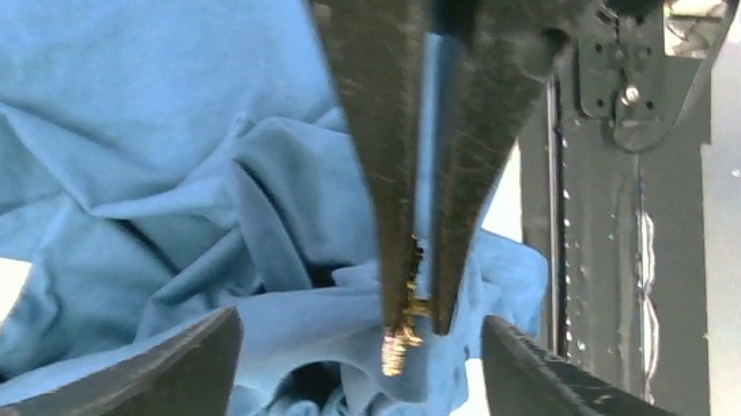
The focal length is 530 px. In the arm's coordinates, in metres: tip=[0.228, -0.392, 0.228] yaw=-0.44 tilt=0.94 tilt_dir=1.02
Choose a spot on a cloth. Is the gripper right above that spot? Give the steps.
Cloth: at (151, 146)
Going straight down, the gripper lands at: (324, 304)
Error right in the picture ≈ -0.110 m
Error up in the picture ≈ 0.097 m
Picture right, in the arm's axes = (cos(yaw), sin(yaw)) = (cos(-0.44), sin(-0.44)) = (0.905, -0.426)
Picture up, in the arm's axes = (-sin(yaw), cos(yaw)) = (0.426, 0.905)
Move = error right × picture right + error up × picture up = -0.110 × (0.905, -0.426) + 0.097 × (0.426, 0.905) = (-0.058, 0.135) m
New position = tip + move = (0.228, -0.392) + (-0.058, 0.135) = (0.170, -0.257) m
Length of the move = √((-0.058)² + 0.135²) = 0.147 m
Lined up (within 0.02 m)? 0.147 ≥ 0.02, so no
